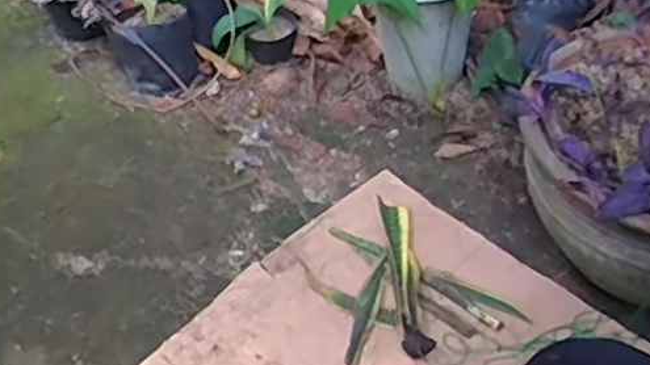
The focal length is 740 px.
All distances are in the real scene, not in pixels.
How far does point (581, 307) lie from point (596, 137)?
0.699ft

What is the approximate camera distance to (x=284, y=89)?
1232 millimetres

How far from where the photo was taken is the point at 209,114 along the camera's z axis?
119.1cm

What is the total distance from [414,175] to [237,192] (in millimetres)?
260

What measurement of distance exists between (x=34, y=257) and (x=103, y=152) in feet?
0.678

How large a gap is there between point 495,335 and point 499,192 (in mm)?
244

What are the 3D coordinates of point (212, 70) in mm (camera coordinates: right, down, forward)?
(-197, -196, 1264)

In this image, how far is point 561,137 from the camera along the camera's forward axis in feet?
2.713

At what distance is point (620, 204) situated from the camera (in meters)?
0.733

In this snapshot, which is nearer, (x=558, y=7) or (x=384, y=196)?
(x=384, y=196)

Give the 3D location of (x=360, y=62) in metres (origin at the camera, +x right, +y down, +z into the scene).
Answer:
(0.061, -0.209, 1.266)

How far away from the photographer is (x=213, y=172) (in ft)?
3.634

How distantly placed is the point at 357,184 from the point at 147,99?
0.407 meters

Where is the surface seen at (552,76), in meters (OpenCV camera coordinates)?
(0.252, -0.119, 0.824)

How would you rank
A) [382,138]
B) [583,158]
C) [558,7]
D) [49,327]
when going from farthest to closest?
[558,7], [382,138], [49,327], [583,158]

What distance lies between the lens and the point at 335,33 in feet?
4.257

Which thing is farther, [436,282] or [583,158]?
[436,282]

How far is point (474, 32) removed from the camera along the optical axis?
1.285 meters

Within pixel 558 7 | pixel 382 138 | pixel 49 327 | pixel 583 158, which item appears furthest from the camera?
pixel 558 7

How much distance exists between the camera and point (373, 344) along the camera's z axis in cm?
88.5

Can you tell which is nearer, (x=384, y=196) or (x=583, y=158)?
(x=583, y=158)

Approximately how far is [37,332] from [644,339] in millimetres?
728

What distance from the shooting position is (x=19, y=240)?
3.436 ft
